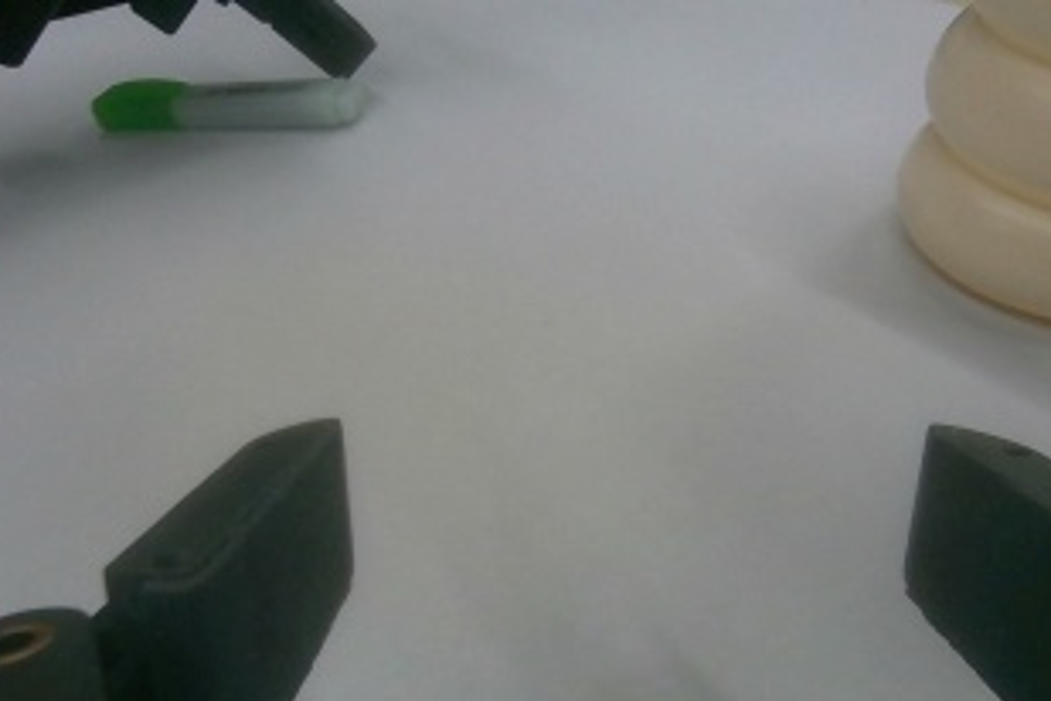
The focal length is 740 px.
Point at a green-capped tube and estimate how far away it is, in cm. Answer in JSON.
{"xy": [229, 103], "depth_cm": 31.9}
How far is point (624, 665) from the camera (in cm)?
15.2
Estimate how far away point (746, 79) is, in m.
0.331
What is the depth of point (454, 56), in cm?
36.6
